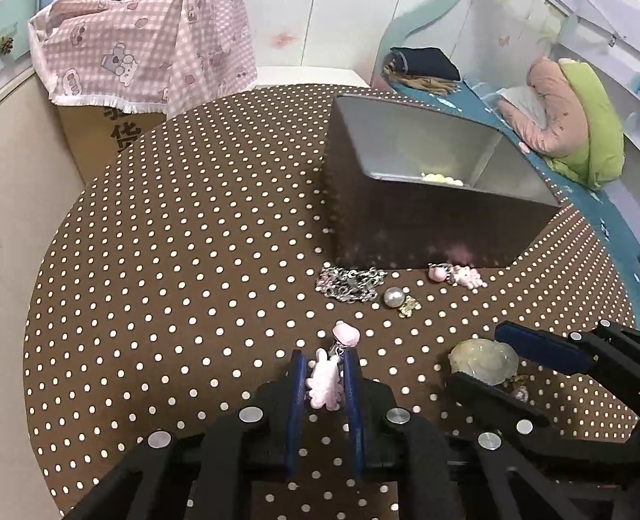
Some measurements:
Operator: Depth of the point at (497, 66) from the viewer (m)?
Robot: 1.331 m
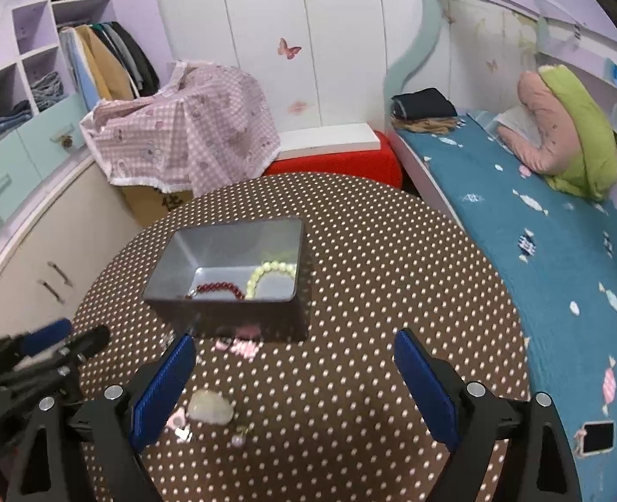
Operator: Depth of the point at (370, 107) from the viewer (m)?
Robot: 1.424 m
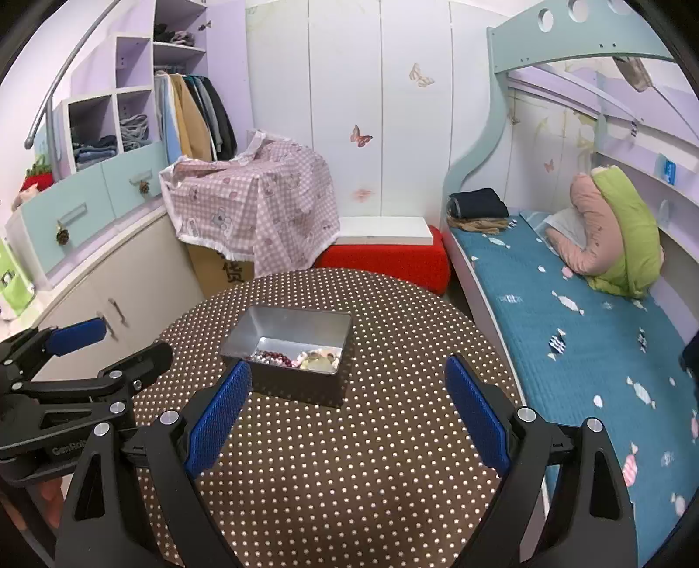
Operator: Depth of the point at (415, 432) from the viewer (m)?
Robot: 0.266 m
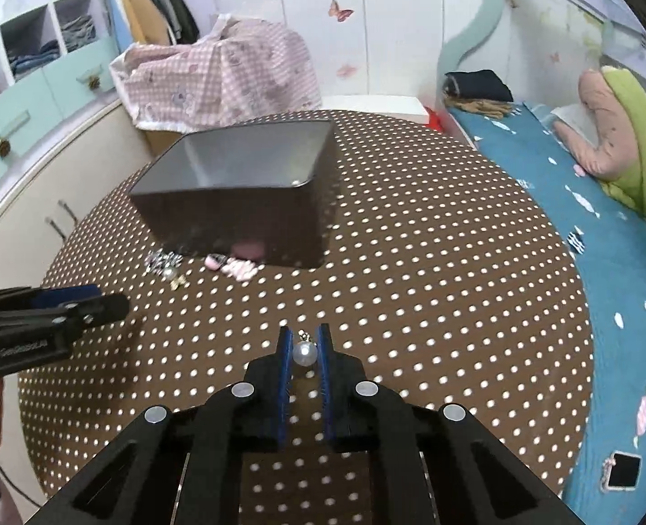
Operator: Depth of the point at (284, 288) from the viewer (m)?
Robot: 0.188 m
